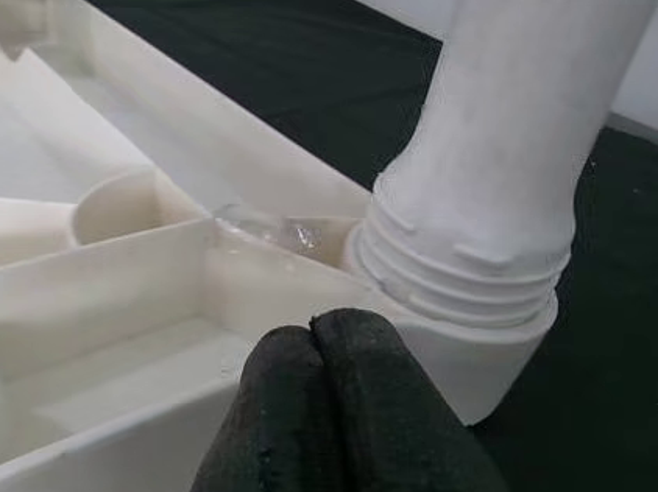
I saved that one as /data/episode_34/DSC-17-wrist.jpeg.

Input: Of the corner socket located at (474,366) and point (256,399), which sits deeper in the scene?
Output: The corner socket located at (474,366) is farther.
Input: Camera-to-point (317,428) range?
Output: Roughly 0.068 meters from the viewpoint.
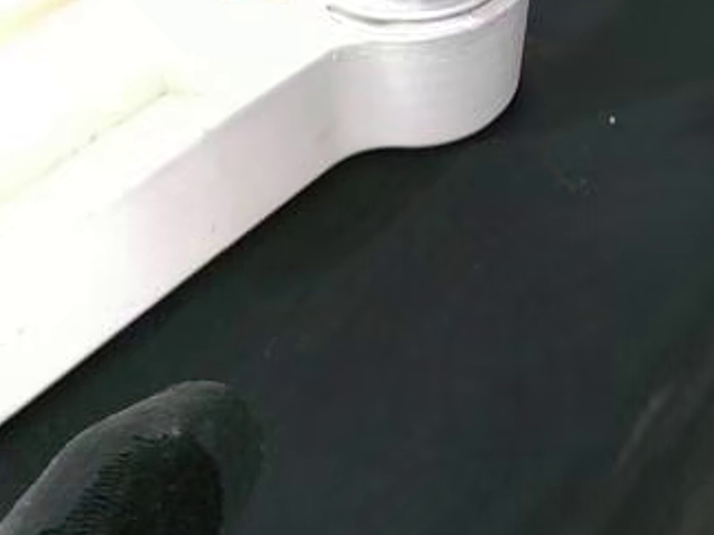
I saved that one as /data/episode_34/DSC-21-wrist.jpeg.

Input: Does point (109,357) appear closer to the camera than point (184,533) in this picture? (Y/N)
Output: N
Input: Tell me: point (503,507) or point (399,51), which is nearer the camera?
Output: Point (503,507) is in front.
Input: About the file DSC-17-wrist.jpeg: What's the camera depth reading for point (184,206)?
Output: The camera is 0.188 meters from point (184,206).
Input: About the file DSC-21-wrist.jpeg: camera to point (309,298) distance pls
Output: Roughly 0.244 meters from the viewpoint.
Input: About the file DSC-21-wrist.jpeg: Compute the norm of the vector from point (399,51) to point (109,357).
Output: Best guess: 0.109 meters.
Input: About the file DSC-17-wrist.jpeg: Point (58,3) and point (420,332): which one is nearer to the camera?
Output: I'd say point (420,332).
